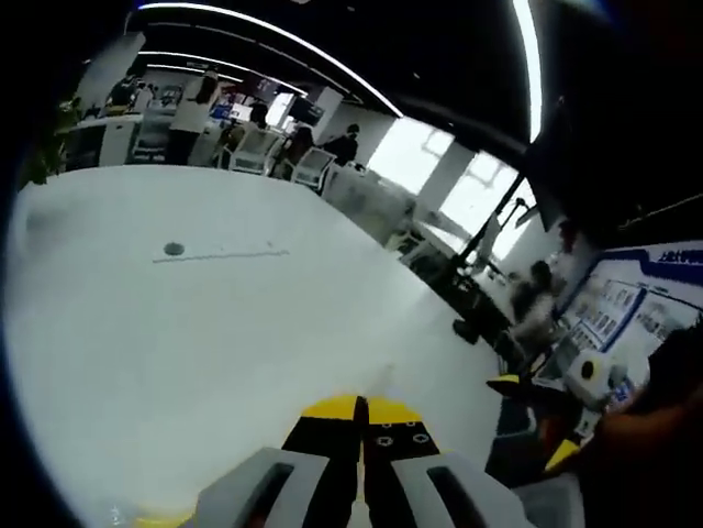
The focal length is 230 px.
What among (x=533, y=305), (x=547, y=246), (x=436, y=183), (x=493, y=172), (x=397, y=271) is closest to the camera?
(x=397, y=271)

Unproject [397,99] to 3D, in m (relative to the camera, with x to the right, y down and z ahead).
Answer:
(0.701, -3.822, 3.613)

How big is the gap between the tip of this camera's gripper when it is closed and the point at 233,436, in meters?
0.162

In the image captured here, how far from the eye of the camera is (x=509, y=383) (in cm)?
25.1

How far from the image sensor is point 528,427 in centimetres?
59.5

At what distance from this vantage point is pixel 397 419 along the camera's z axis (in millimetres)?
82

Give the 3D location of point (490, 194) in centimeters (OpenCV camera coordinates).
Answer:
(243.8, -175.0, 372.3)

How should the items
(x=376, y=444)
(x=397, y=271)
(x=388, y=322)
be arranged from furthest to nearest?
(x=397, y=271), (x=388, y=322), (x=376, y=444)

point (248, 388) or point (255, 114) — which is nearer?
point (248, 388)

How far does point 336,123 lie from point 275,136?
4.281m

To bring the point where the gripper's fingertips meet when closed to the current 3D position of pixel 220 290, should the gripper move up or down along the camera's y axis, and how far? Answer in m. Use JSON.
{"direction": "up", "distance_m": 0.043}

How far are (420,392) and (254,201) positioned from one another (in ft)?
2.121

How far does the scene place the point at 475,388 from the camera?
430 millimetres

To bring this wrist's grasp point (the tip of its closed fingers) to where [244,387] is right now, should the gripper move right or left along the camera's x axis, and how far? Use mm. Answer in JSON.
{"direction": "left", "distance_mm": 129}

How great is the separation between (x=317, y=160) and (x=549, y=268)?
2651mm

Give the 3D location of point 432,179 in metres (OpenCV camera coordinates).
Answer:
(1.430, -2.182, 4.304)

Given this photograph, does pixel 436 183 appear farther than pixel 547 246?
Yes

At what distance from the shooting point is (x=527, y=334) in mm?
1300

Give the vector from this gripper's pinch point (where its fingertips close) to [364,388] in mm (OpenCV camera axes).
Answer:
(4, 94, 181)

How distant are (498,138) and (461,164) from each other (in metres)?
1.092

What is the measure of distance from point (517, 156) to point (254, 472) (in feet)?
14.960

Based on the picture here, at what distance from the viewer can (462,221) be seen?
409.1 centimetres

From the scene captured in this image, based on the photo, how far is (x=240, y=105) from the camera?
6.478ft

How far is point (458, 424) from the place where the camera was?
1.065 feet

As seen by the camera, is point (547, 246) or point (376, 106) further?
point (376, 106)

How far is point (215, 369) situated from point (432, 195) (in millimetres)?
4843

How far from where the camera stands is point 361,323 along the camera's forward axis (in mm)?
424
